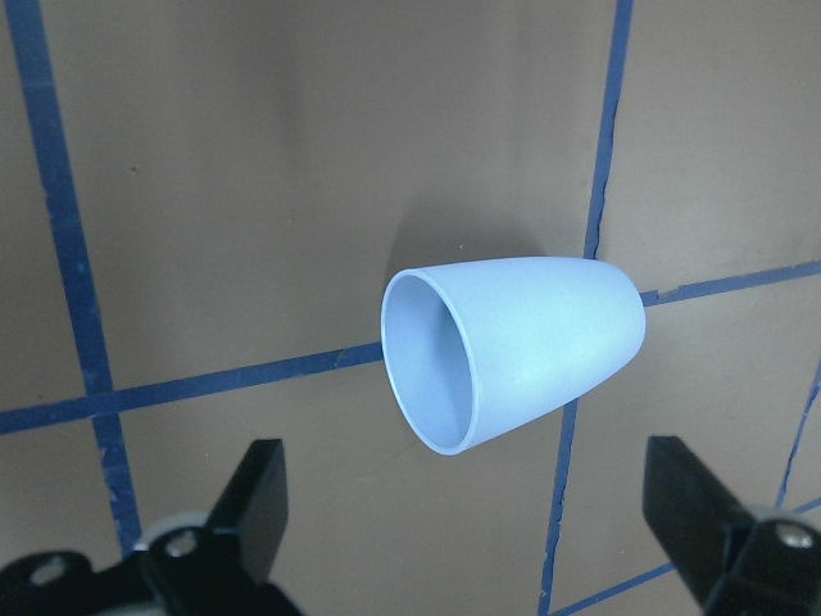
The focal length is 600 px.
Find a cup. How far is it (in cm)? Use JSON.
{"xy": [491, 343], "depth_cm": 22.2}
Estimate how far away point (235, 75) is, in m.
0.220
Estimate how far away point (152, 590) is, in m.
0.090
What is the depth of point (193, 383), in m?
0.255
